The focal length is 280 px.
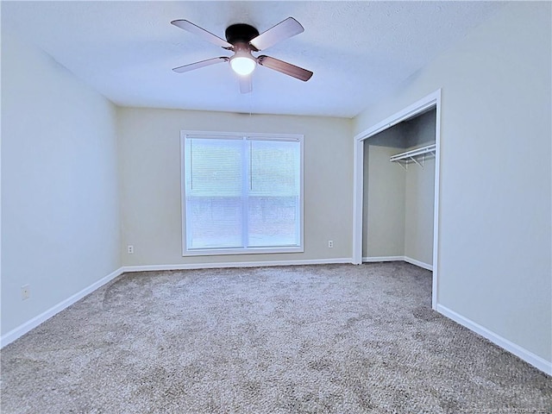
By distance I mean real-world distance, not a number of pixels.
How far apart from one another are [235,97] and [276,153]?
1112 mm

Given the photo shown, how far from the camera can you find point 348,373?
1.67 meters

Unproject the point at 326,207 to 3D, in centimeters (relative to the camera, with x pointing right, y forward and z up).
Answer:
(80, 449, -1)

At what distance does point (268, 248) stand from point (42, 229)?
2765 millimetres

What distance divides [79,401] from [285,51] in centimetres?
280

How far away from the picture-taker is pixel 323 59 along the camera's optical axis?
8.58 feet

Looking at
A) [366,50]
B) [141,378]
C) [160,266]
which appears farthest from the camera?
[160,266]

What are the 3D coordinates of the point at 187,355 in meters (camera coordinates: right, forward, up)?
(-0.59, 1.87, -0.99)

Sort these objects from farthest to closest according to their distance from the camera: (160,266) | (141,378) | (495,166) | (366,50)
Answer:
(160,266), (366,50), (495,166), (141,378)

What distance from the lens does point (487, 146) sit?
6.79 ft

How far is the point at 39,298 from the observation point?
2371 mm

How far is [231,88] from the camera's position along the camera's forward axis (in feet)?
10.7

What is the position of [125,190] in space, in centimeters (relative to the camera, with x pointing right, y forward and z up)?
(-215, 402, 24)

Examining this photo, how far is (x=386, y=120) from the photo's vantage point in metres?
3.44

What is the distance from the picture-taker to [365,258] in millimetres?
4625

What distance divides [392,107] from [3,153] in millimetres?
3662

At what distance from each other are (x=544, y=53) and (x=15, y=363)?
12.4 ft

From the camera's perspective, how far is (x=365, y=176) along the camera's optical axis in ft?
15.0

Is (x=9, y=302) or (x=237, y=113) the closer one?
(x=9, y=302)

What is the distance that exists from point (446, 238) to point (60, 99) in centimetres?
377

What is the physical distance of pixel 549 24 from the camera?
1.65 metres

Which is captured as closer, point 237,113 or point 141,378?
point 141,378

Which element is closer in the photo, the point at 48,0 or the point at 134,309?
the point at 48,0
